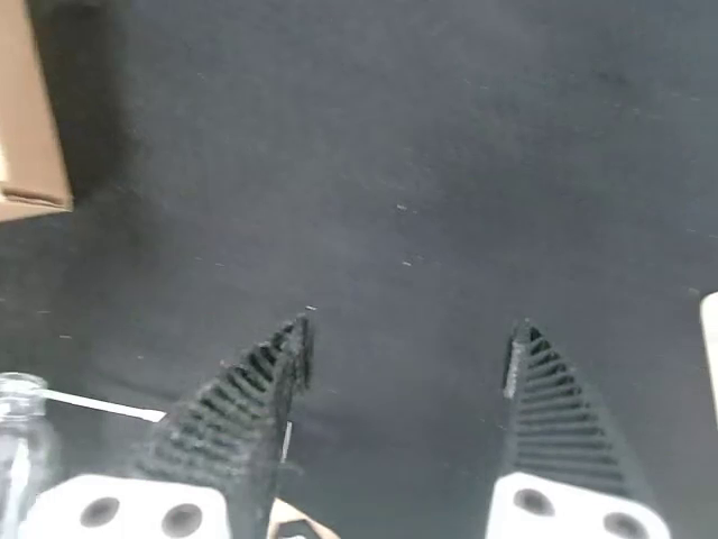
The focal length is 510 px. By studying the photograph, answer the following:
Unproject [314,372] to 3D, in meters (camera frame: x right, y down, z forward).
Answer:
(-0.017, 0.049, 0.233)

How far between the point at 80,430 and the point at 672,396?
0.277m

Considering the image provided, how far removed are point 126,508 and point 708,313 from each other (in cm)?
27.0

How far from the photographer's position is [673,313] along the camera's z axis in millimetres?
247

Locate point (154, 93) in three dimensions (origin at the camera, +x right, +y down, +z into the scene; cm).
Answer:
(-8.5, -7.3, 21.9)

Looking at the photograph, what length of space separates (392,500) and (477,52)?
20.9 cm

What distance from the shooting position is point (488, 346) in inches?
9.44

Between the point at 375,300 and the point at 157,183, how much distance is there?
10.9cm

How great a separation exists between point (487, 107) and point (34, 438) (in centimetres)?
24.6

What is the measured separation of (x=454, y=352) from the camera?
0.240 metres

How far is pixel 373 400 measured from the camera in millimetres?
237

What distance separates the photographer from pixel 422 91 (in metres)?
0.229

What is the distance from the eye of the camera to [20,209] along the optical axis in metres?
0.198

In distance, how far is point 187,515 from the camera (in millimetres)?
76

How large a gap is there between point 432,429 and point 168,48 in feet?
0.678

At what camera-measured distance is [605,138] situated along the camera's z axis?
23.9 centimetres

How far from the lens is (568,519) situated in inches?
2.83

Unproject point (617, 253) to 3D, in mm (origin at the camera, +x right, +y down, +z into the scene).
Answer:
(126, -5, 243)
